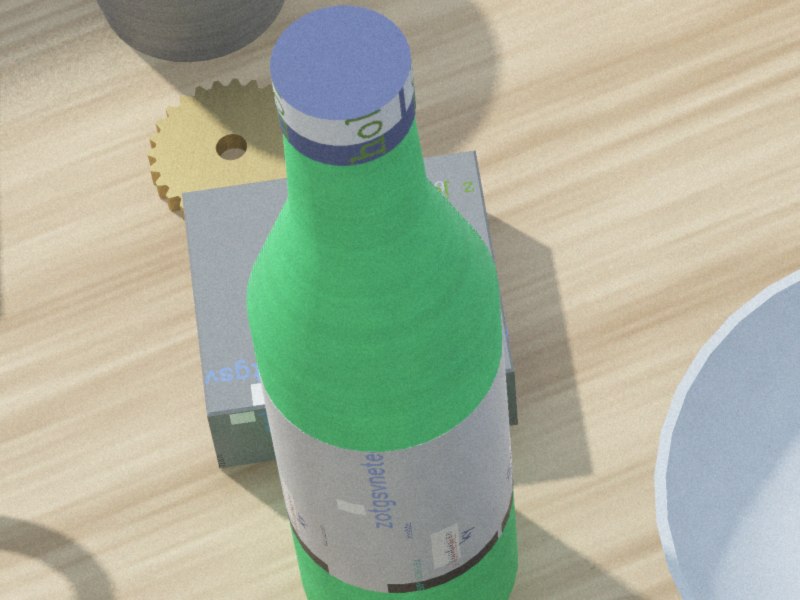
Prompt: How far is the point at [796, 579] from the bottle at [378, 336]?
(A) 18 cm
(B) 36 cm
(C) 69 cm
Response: (A) 18 cm

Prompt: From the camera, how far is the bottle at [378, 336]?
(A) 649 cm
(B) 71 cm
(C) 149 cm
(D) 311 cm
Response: (B) 71 cm

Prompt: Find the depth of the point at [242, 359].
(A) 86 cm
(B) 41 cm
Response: (A) 86 cm

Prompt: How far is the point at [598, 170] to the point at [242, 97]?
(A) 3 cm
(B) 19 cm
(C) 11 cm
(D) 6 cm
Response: (C) 11 cm

